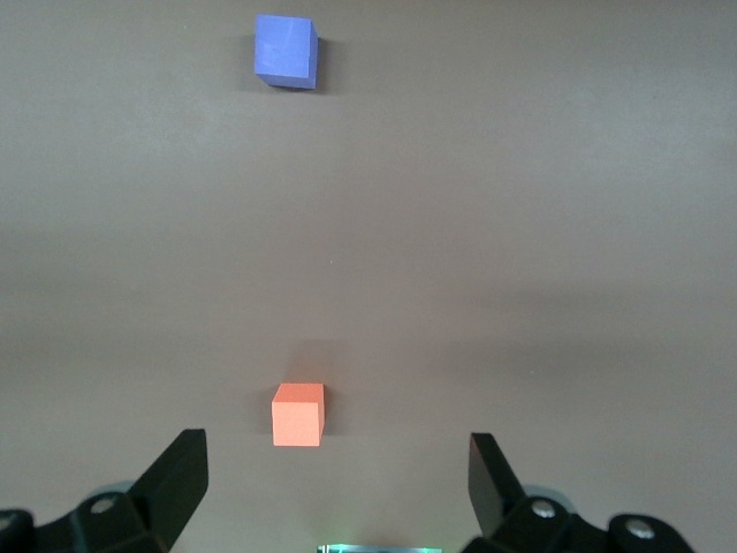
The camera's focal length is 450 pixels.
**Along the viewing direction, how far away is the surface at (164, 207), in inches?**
About 22.8 in

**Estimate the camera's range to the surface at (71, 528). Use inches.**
About 4.0 in

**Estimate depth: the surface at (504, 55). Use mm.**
About 539 mm

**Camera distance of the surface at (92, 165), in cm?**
About 56.7 cm

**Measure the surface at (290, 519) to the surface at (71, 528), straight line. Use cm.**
About 65.5 cm

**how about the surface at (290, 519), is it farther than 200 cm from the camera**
Nope

